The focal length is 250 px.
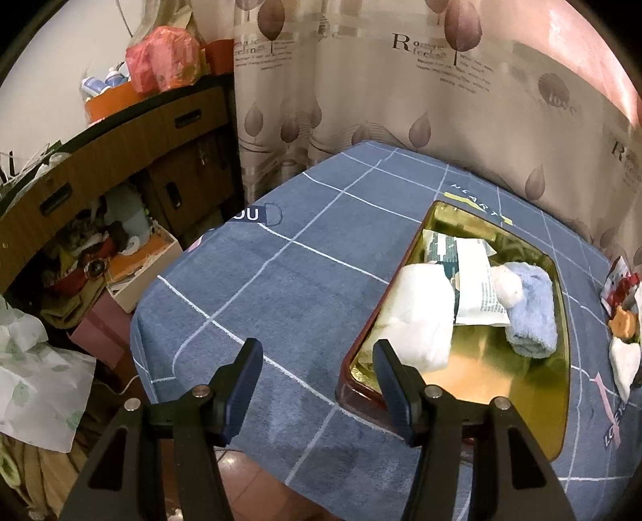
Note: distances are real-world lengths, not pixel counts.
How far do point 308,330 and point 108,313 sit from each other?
2.535ft

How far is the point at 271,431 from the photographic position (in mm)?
140

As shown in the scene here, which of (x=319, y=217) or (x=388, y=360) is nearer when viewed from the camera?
(x=388, y=360)

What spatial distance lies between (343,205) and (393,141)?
327 mm

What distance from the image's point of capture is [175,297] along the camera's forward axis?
0.212 metres

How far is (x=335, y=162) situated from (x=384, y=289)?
28.0 centimetres

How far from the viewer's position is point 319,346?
18.6 centimetres

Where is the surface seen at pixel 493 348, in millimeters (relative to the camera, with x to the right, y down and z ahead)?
(163, 66, 177)

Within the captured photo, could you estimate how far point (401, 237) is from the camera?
28.1 centimetres

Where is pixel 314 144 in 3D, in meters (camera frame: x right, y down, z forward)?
(-0.005, -0.343, 0.572)

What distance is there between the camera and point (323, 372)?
17.1cm

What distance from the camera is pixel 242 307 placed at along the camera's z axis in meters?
0.209

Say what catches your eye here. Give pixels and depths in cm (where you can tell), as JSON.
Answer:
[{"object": "leaf-printed curtain", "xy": [401, 100], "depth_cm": 41.7}, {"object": "crumpled white bag", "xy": [35, 381]}, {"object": "blue checked tablecloth", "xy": [280, 289], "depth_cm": 22.5}, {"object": "red plastic bag", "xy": [162, 60]}]

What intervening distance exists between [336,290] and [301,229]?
0.318 ft

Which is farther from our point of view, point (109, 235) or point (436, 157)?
point (109, 235)

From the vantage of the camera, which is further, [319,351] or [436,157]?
[436,157]

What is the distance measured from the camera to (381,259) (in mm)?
255

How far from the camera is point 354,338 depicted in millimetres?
192
